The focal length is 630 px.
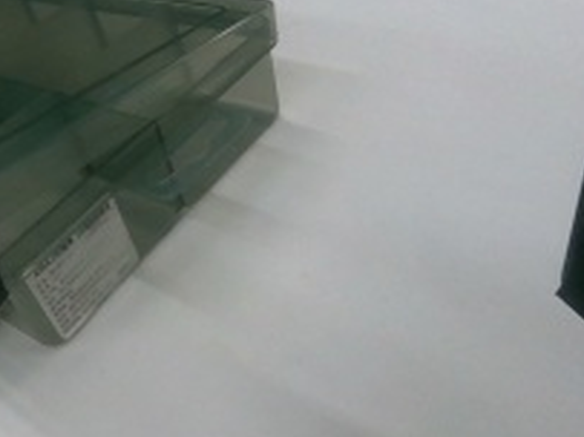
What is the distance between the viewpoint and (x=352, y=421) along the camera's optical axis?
155 millimetres

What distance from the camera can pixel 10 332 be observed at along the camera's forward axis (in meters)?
0.186

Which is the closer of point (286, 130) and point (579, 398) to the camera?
point (579, 398)

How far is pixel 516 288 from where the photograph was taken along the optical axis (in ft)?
0.581

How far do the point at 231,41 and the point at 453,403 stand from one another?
12.8 centimetres

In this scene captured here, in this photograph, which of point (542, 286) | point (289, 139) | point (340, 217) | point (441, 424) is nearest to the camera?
point (441, 424)

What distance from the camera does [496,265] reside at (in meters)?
0.183

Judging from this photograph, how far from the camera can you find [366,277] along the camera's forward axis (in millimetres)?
186

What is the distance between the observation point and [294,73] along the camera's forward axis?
0.892 ft

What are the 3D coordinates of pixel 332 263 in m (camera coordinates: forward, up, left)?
(0.192, -0.013, -0.012)

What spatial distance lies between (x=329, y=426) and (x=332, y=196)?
82 millimetres

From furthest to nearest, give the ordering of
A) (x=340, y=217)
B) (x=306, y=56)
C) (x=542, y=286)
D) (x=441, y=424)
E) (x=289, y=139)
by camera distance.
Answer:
(x=306, y=56) > (x=289, y=139) > (x=340, y=217) > (x=542, y=286) > (x=441, y=424)

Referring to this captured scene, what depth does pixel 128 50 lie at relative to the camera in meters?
0.232

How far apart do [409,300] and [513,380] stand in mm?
34

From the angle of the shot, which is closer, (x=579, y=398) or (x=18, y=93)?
(x=579, y=398)

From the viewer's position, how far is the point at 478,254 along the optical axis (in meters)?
0.188

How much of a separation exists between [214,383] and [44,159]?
3.27 inches

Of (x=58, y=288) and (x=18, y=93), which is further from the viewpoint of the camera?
(x=18, y=93)

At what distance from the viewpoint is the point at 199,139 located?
203mm

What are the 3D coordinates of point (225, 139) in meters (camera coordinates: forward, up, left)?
(0.217, 0.028, 0.024)

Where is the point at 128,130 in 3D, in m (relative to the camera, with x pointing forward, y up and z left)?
(0.184, 0.026, 0.049)

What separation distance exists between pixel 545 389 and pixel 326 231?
3.02 inches

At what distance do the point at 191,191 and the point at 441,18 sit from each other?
15.1 centimetres
